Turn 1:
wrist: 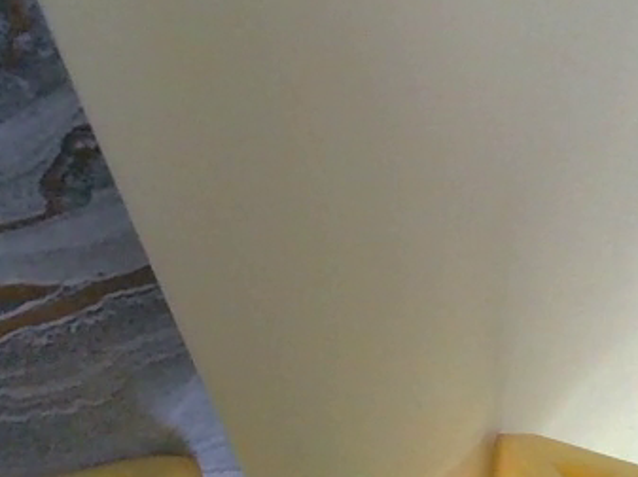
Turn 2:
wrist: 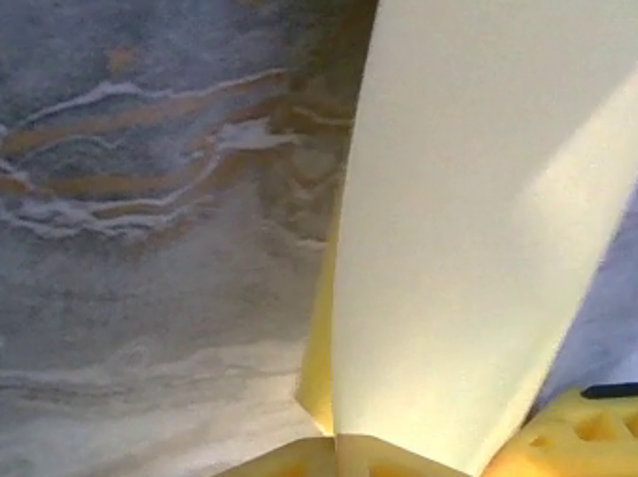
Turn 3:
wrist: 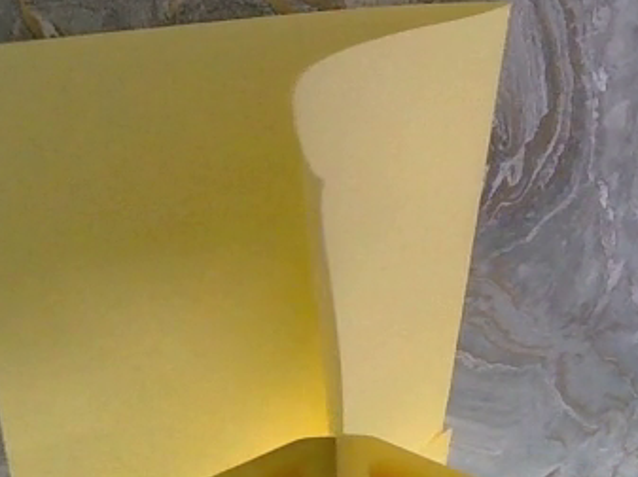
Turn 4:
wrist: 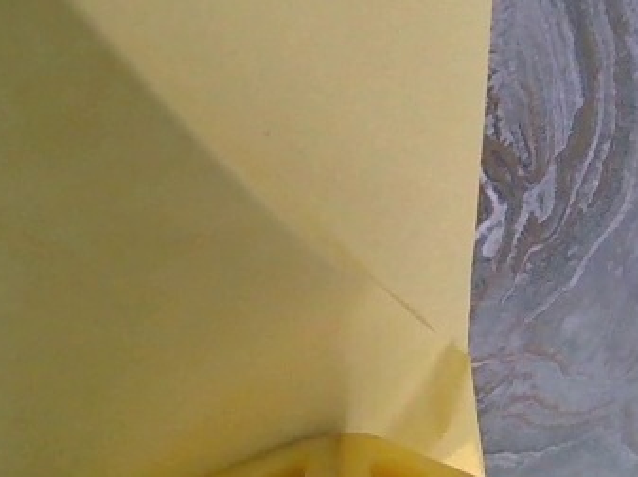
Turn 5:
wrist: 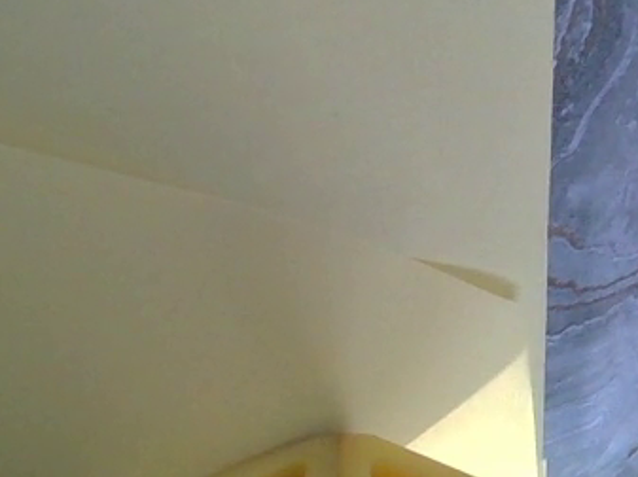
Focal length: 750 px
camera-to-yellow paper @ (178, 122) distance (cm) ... 6
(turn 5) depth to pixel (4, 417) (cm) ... 6
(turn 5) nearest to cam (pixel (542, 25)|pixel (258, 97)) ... pixel (258, 97)
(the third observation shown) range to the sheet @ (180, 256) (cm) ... 11
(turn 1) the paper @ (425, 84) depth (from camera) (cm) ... 8
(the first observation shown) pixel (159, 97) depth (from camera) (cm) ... 7
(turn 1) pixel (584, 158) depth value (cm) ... 9
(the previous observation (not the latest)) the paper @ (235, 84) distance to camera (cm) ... 7
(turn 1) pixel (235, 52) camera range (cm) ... 7
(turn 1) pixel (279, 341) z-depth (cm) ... 9
